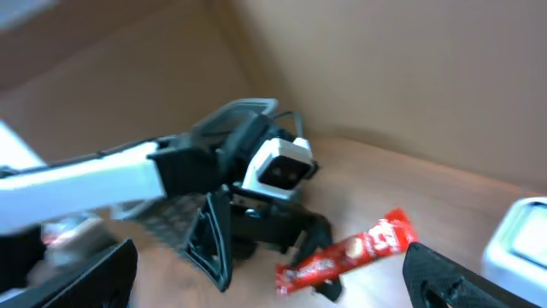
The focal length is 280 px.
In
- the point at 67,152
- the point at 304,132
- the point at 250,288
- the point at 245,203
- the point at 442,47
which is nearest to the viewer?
the point at 245,203

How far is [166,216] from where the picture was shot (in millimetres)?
571

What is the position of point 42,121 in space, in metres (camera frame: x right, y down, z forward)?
(-0.622, -0.086, 0.747)

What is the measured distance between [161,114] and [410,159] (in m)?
0.731

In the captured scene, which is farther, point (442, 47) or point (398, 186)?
point (398, 186)

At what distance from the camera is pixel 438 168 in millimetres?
618

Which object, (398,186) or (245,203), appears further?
(398,186)

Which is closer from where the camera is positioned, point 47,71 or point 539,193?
point 539,193

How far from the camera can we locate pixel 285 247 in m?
0.257

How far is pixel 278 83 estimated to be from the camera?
102.2 cm

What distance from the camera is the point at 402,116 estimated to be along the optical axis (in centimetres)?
63.7

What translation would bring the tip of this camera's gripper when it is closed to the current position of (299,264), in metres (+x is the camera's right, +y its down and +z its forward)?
(0.025, 0.061, 0.145)

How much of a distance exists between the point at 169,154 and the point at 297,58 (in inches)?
25.31

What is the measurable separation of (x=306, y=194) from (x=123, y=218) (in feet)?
1.477

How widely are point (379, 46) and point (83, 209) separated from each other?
1.894ft

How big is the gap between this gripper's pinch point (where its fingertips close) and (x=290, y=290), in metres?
0.150

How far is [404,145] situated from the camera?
69.5 centimetres

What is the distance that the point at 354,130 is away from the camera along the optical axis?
32.89 inches

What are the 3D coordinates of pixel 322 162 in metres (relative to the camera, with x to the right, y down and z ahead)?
(0.160, 0.026, 0.859)

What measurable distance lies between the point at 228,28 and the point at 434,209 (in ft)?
2.582

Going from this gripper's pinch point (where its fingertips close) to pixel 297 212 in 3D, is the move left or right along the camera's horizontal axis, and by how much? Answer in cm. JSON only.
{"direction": "right", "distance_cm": 2.7}

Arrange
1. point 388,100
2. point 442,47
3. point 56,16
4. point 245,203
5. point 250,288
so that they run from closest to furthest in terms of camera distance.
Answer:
point 245,203
point 442,47
point 250,288
point 388,100
point 56,16

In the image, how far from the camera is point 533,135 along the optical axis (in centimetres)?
42.8

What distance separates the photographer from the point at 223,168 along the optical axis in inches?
12.82

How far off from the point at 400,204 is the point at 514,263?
241mm

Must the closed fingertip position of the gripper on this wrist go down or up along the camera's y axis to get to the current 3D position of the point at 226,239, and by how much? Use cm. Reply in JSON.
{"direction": "down", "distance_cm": 3.3}

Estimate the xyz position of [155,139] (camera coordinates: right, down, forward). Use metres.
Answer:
(-0.146, -0.017, 0.349)
